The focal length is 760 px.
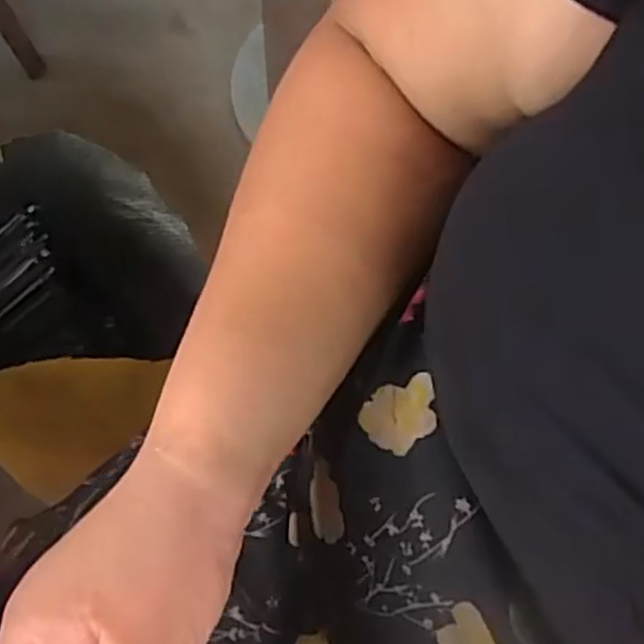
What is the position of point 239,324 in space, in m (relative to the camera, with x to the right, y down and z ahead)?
(-0.033, 0.001, 0.298)

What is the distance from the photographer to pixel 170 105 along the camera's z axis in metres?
1.104

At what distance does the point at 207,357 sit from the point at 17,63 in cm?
104.7

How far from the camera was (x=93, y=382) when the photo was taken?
685 mm

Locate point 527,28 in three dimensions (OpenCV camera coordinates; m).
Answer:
(0.064, -0.092, 0.253)

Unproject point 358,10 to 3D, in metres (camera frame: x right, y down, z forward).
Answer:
(0.014, -0.132, 0.333)

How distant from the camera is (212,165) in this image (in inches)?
43.48

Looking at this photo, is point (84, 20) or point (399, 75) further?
point (84, 20)

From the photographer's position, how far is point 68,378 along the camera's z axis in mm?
684

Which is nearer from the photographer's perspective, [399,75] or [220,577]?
[220,577]

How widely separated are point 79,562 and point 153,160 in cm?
90.2

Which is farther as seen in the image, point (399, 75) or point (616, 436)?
point (399, 75)

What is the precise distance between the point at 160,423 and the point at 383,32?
17.9 cm

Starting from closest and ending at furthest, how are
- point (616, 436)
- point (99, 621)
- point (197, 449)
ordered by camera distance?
point (616, 436) → point (99, 621) → point (197, 449)

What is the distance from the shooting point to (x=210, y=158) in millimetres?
1105

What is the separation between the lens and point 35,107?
3.551 ft

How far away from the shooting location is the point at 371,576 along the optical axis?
320 mm

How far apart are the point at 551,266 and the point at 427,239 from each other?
0.108 metres

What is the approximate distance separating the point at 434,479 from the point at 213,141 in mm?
898

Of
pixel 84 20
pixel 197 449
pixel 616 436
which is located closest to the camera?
pixel 616 436

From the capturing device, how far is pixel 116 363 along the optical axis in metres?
0.698

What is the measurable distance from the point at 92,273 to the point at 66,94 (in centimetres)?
37.9

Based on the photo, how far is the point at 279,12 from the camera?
108.6cm
